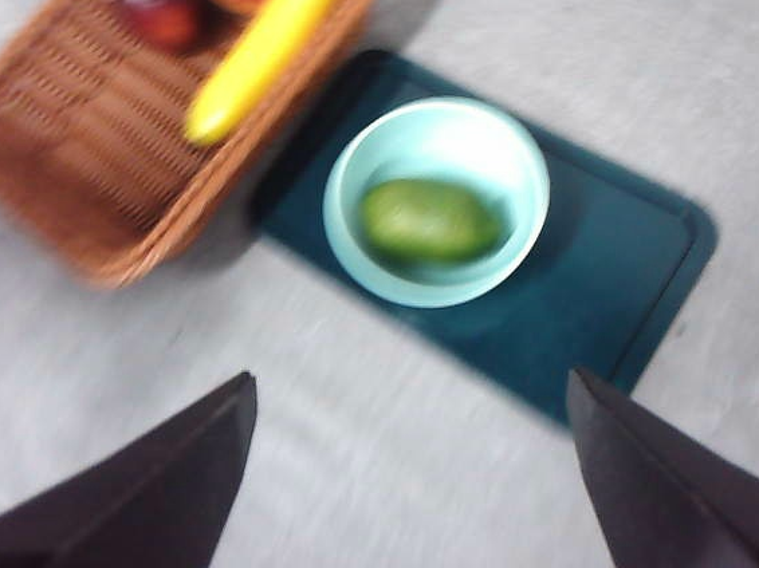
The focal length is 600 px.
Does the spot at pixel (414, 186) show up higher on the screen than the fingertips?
Yes
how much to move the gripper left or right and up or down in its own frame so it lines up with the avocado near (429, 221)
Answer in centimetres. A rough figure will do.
Right 1cm; down 4cm
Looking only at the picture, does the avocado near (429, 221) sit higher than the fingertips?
Yes
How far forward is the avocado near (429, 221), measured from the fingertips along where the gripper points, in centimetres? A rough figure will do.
21cm
